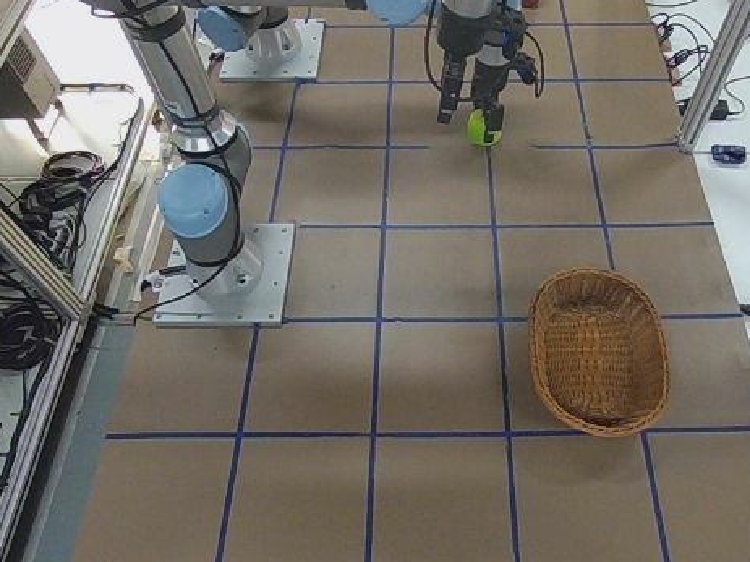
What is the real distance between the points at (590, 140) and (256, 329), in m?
0.90
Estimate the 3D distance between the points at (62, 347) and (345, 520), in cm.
143.4
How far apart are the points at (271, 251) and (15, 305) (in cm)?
125.2
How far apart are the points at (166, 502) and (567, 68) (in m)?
1.40
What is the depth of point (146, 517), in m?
1.00
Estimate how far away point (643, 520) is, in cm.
98.4
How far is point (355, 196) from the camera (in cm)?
134.8
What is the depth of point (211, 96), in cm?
101.3
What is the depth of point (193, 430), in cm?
106.9
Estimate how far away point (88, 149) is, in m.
2.38
